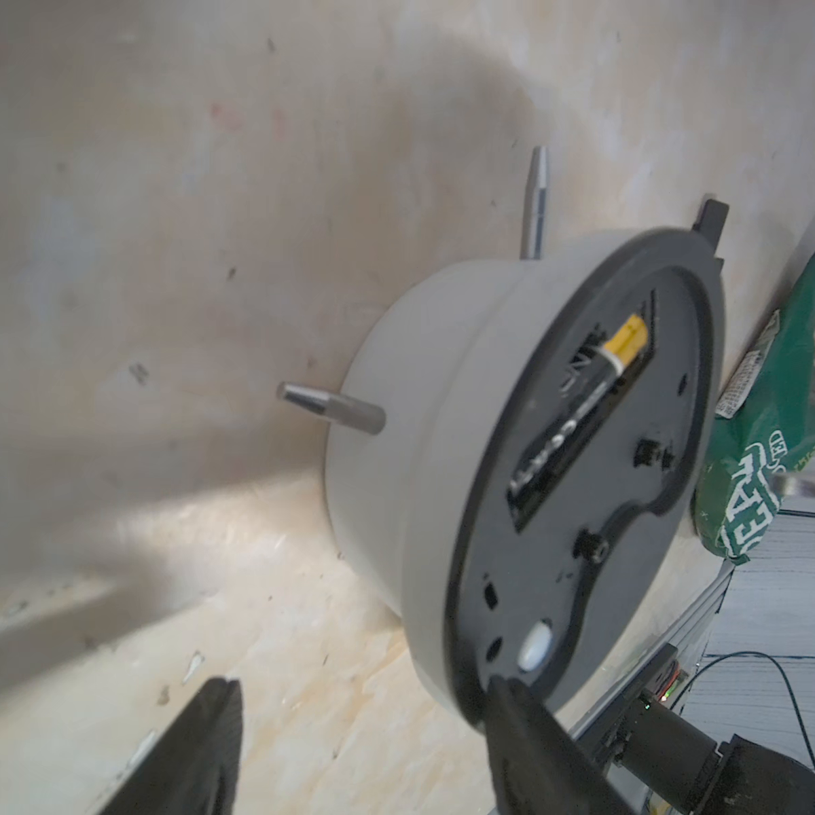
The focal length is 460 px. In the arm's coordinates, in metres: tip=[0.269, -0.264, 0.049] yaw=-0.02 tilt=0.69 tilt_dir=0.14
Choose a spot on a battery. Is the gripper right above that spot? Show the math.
Battery: pixel (570, 415)
Where the gripper would land: (264, 592)
Error right in the picture ≈ 0.041 m
Error up in the picture ≈ 0.052 m
Picture right, in the arm's axes = (cos(yaw), sin(yaw)) = (cos(-0.02), sin(-0.02)) = (1.000, -0.020)
Picture up, in the arm's axes = (-sin(yaw), cos(yaw)) = (0.020, 1.000)
Move = error right · picture right + error up · picture up = 0.041 · (1.000, -0.020) + 0.052 · (0.020, 1.000) = (0.042, 0.051) m
Target = tip + move = (0.269, -0.264) + (0.042, 0.051) = (0.311, -0.213) m
Length of the move = √(0.042² + 0.051²) = 0.066 m
Lined up (within 0.02 m)? 0.066 ≥ 0.02, so no
